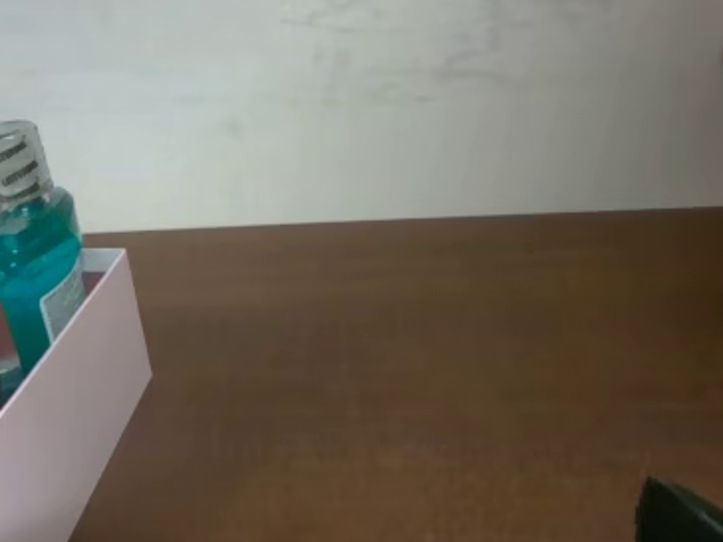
- deeper of the spot at pixel (229, 34) and the spot at pixel (136, 505): The spot at pixel (229, 34)
- sensor-to-spot at pixel (443, 92) distance: 583 mm
- line length the spot at pixel (410, 2) to the spot at pixel (443, 92): 81 mm
- 3D dist the spot at pixel (136, 505) to the spot at pixel (36, 2): 442 mm
